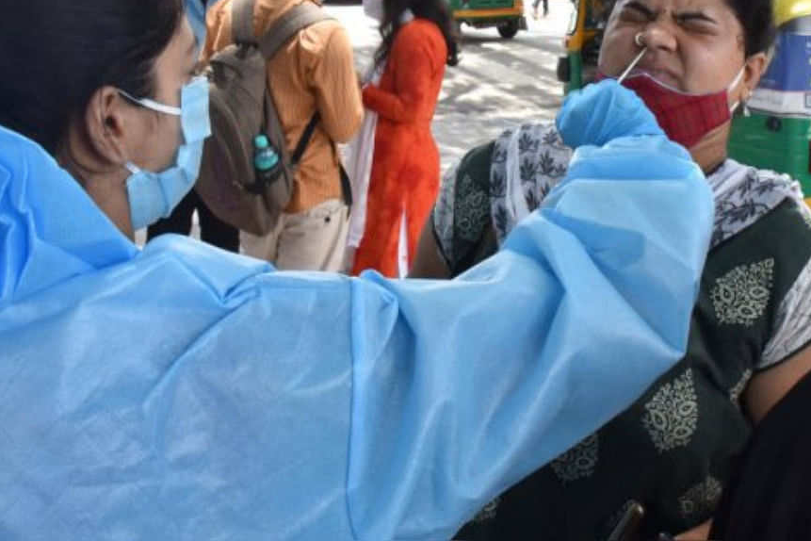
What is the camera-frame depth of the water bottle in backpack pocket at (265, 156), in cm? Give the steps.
Edges: (264, 133), (264, 178)
Real span parallel to the image plane: about 13.7 cm
Span in pixels = 178 - 133 = 45 px
Focal length: about 1160 px
Distance = focal length * real span / span in pixels = 1160 * 13.7 / 45 = 353.2 cm
